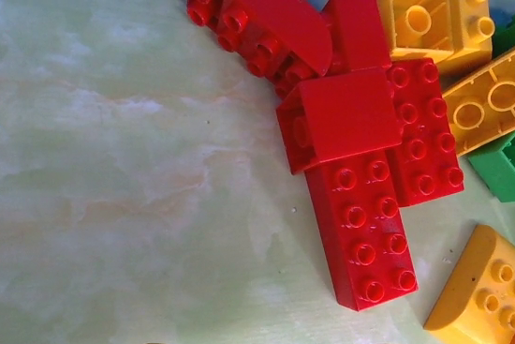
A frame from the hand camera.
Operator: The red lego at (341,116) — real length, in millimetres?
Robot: Maybe 47 millimetres.
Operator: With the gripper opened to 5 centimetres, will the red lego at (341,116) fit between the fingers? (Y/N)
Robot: Y
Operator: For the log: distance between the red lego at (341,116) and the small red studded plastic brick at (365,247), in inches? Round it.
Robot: About 2 inches, straight-line.
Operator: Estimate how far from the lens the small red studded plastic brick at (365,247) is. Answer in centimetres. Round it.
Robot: Approximately 15 centimetres.
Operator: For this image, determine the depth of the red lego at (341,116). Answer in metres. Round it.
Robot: Roughly 0.14 metres.
